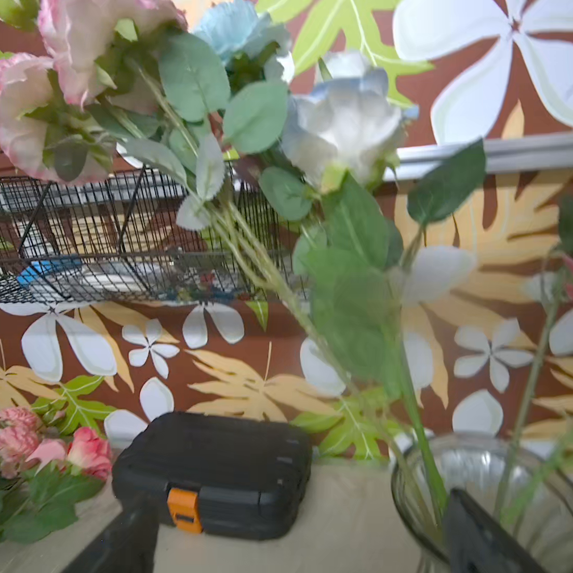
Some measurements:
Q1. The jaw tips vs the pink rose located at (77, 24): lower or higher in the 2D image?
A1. lower

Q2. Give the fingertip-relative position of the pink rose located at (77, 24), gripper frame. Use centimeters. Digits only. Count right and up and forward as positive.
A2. [-10.4, 12.6, 13.6]

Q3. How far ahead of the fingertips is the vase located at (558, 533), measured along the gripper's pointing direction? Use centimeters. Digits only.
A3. 4.7

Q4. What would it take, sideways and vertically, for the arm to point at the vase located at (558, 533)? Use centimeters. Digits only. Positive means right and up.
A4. [12.7, -8.1]

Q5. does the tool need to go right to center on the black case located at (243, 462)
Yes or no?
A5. no

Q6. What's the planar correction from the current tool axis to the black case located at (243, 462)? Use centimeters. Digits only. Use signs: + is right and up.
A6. [-7.1, -26.4]

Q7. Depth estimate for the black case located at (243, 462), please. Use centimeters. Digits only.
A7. 43.6

